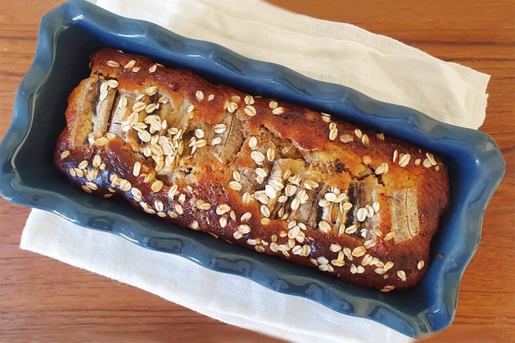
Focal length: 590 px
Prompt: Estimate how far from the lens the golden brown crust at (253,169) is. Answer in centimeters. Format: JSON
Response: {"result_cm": 34.8}

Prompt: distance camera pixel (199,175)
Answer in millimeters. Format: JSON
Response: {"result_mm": 349}

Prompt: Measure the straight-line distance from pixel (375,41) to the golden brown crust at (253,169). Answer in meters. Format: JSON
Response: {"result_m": 0.130}

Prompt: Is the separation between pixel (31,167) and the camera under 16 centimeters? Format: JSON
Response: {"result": false}

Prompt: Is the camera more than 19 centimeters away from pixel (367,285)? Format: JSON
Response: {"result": true}

